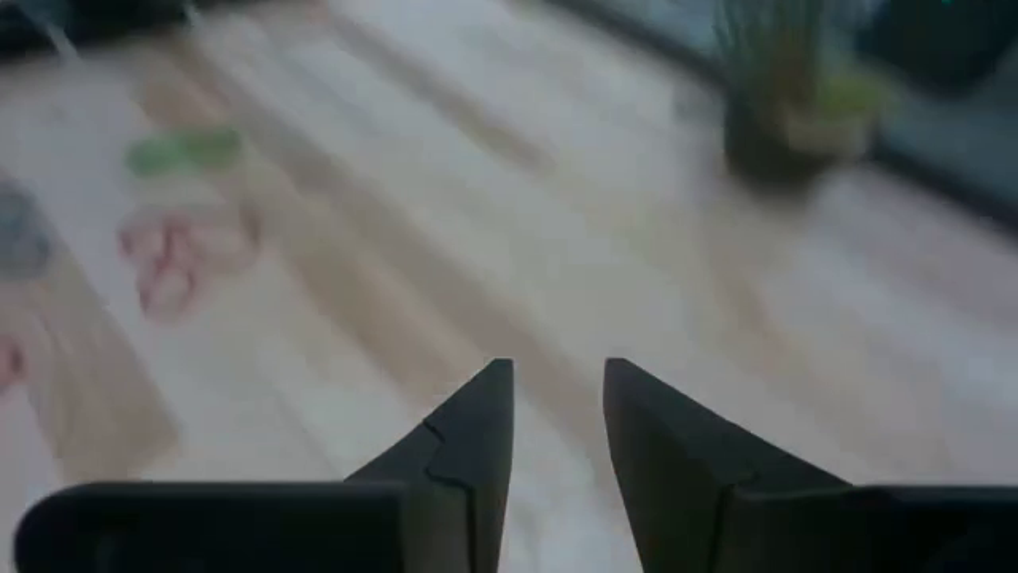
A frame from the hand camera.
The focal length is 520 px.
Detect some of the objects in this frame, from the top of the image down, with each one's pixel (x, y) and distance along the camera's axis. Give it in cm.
potted green plant: [794, 110], 34.0 cm
green marker: [212, 148], 37.5 cm
red ring: [129, 237], 31.9 cm
red scissors: [174, 252], 31.4 cm
red ring: [155, 276], 30.2 cm

